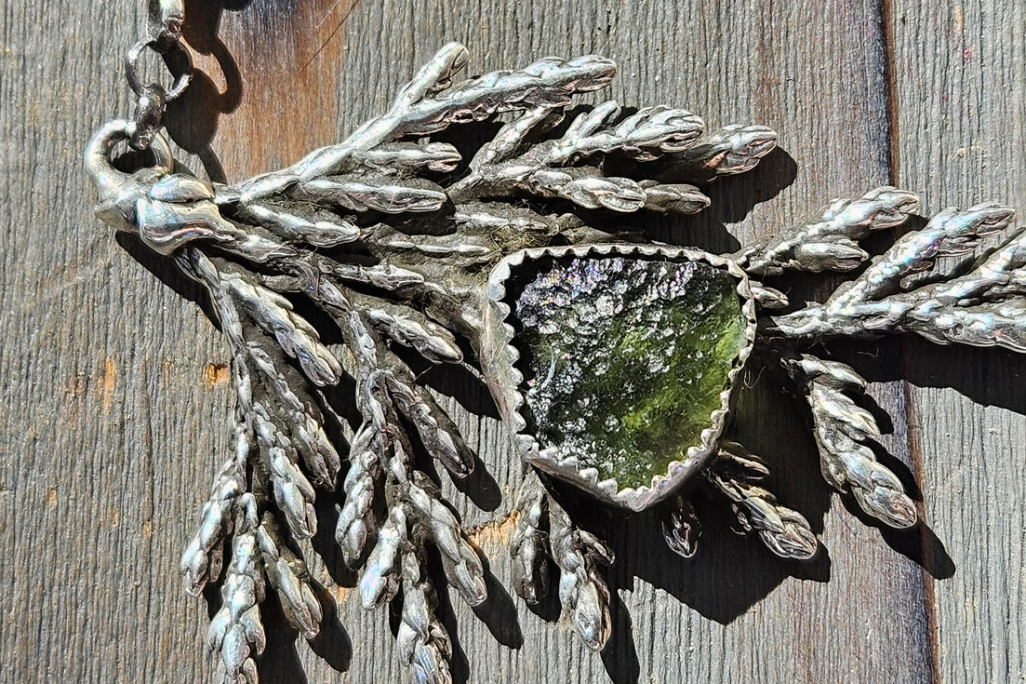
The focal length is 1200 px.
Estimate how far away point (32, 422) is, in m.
0.07
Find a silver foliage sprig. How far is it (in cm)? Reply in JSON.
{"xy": [591, 153], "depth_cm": 6.8}
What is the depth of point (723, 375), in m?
0.07
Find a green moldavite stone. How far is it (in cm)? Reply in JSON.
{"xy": [624, 358], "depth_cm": 6.5}
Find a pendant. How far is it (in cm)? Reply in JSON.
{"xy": [562, 335], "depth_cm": 6.5}
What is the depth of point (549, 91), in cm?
6.8
